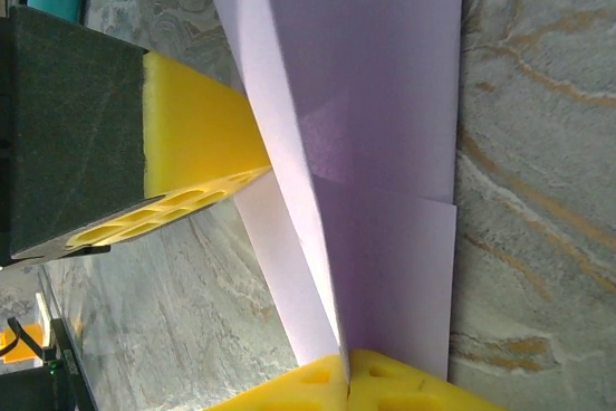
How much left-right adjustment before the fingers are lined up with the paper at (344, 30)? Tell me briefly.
0.1 cm left, approximately.
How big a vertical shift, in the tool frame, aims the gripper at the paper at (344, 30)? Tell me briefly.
6.7 cm up in the wrist view.
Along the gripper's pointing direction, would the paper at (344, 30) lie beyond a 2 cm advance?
Yes
